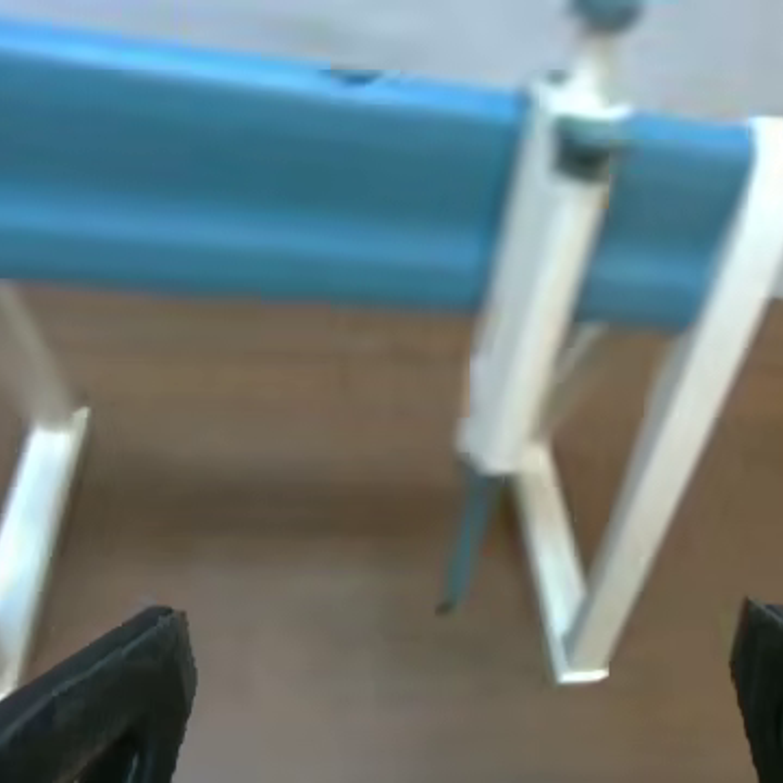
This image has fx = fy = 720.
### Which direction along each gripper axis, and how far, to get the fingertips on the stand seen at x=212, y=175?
It's 3.0 in to the left, 1.3 in up and 5.5 in forward in the gripper's frame.

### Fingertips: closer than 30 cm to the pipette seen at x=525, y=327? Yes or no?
yes

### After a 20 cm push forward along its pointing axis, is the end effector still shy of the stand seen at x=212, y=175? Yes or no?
no

